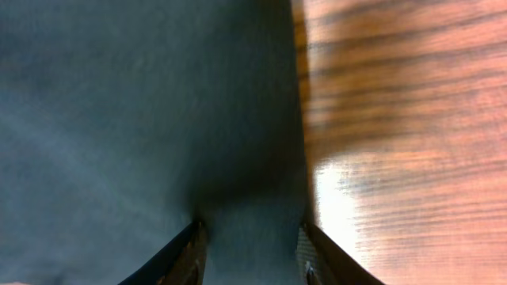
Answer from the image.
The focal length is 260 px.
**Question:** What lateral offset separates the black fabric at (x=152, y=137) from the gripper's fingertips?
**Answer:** 42 mm left

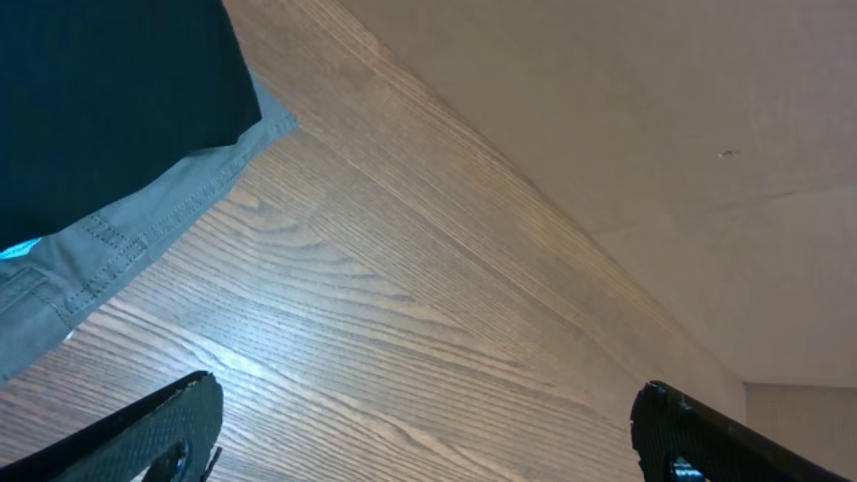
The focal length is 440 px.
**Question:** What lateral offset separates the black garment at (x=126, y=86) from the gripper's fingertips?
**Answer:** 148 mm left

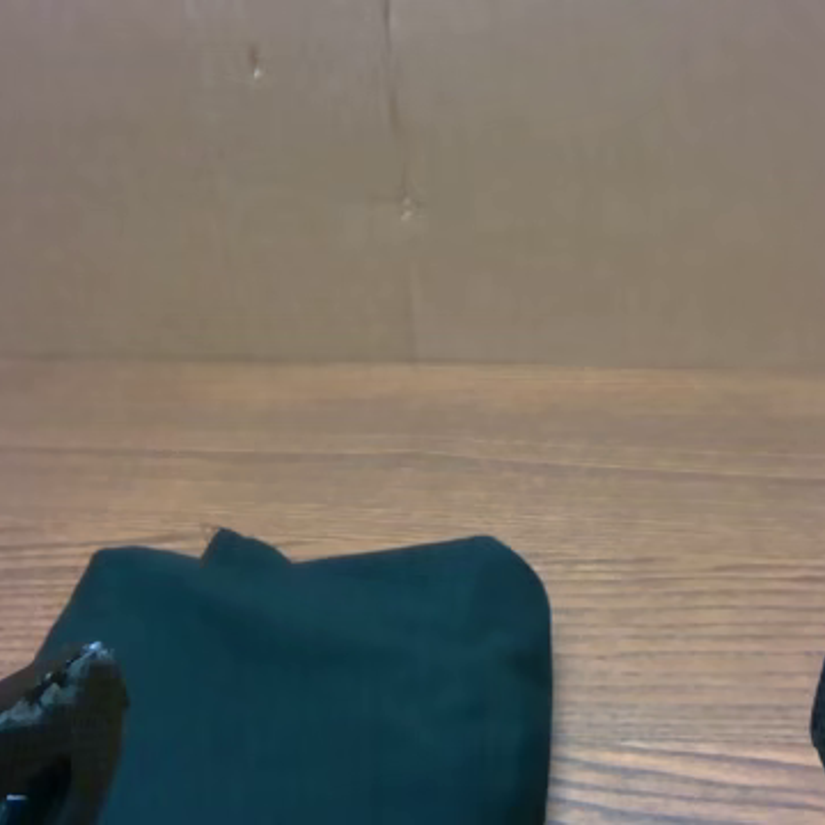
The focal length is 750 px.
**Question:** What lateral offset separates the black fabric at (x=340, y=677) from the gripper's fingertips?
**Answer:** 45 mm left

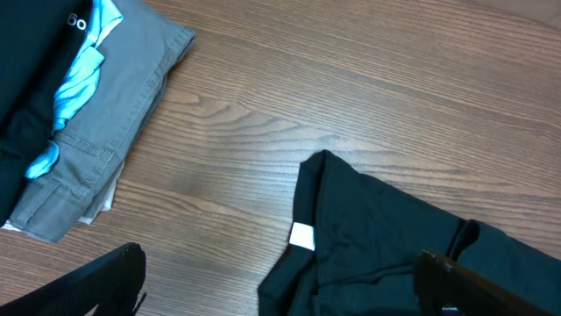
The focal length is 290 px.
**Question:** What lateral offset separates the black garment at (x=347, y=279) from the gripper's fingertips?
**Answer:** 80 mm right

